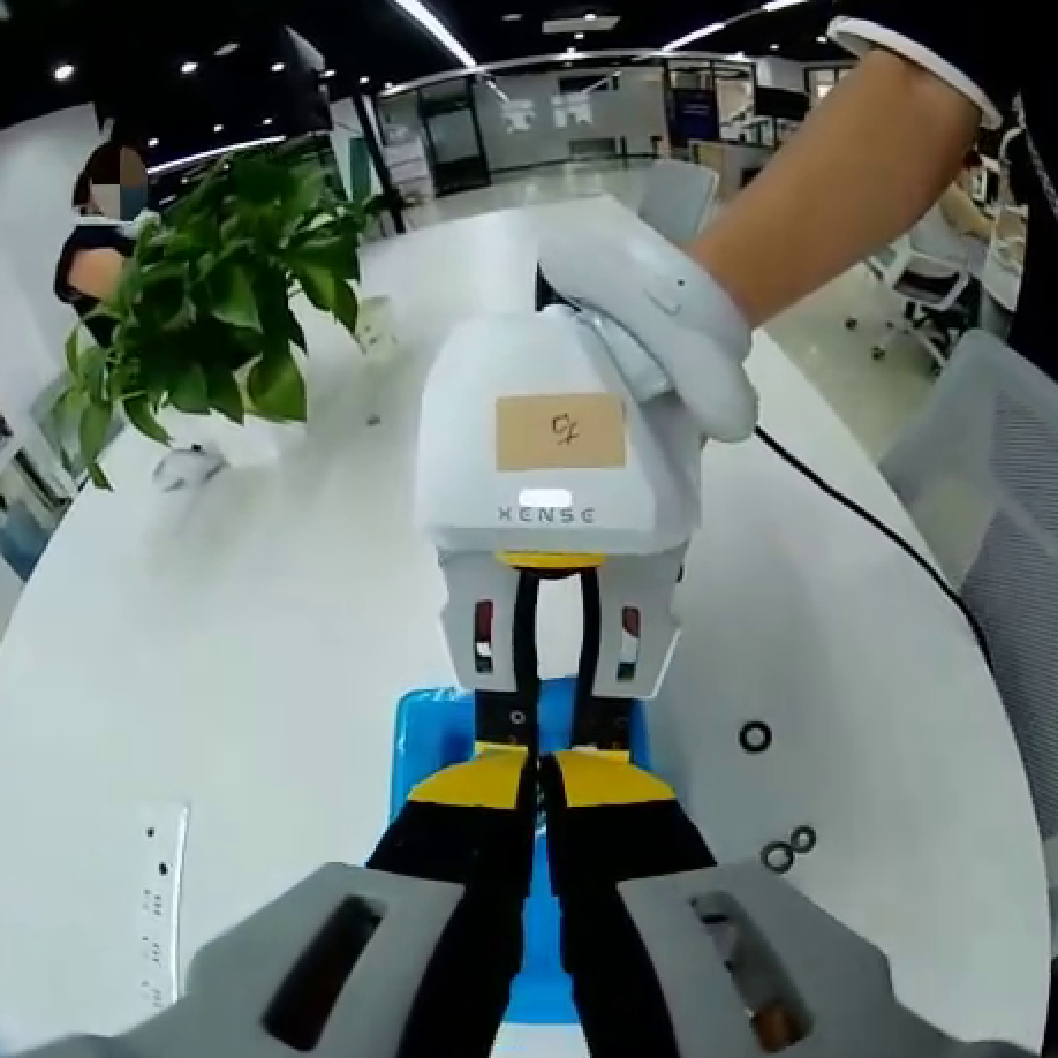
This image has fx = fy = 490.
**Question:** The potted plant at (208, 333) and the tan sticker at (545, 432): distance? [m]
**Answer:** 0.406

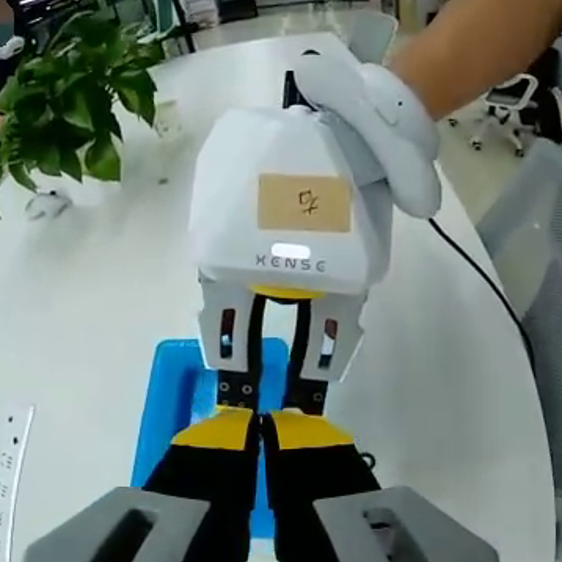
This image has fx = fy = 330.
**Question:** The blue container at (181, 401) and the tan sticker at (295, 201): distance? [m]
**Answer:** 0.272

